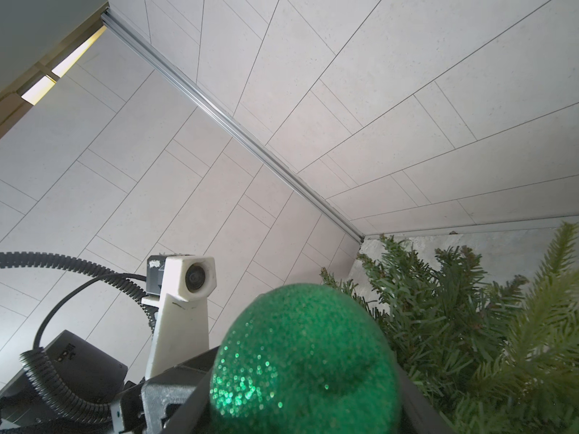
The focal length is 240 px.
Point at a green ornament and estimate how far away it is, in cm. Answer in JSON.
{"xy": [304, 374], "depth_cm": 6.3}
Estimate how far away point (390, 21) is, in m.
0.341
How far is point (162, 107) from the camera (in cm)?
68.5
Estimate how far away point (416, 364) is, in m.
0.157
